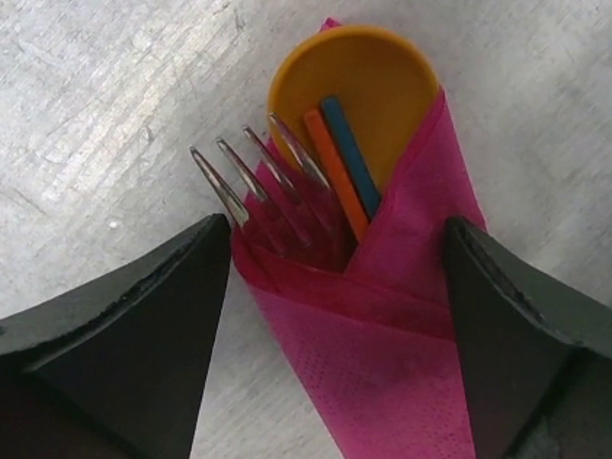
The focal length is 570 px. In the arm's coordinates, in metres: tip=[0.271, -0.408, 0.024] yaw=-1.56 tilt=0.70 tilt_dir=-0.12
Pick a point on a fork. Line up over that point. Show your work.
Fork: at (288, 214)
Where the gripper would land: (338, 227)
Offset right in the picture ≈ -0.013 m
Offset up in the picture ≈ 0.005 m
Picture right, in the arm's axes = (cos(yaw), sin(yaw)) = (cos(-1.56), sin(-1.56)) = (0.011, -1.000)
Picture up, in the arm's axes = (-sin(yaw), cos(yaw)) = (1.000, 0.011)
Move = offset right × picture right + offset up × picture up = -0.013 × (0.011, -1.000) + 0.005 × (1.000, 0.011) = (0.005, 0.013) m
Target = tip + move = (0.271, -0.408) + (0.005, 0.013) = (0.276, -0.395) m
Distance to move = √(0.005² + 0.013²) = 0.014 m
Lined up before moving (within 0.02 m)? 0.014 < 0.02, so yes
